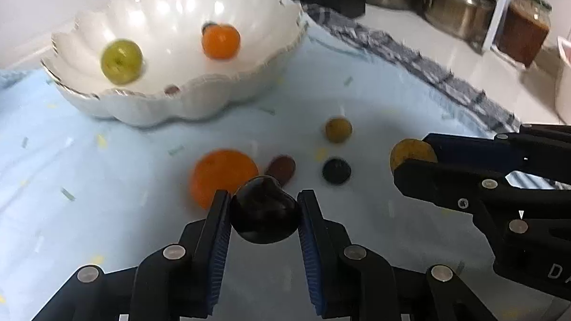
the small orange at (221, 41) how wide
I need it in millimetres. 45 millimetres wide.
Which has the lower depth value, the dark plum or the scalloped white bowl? The dark plum, it seems.
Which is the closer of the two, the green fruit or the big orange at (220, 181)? The big orange is in front.
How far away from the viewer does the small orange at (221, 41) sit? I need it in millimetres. Maybe 313 millimetres.
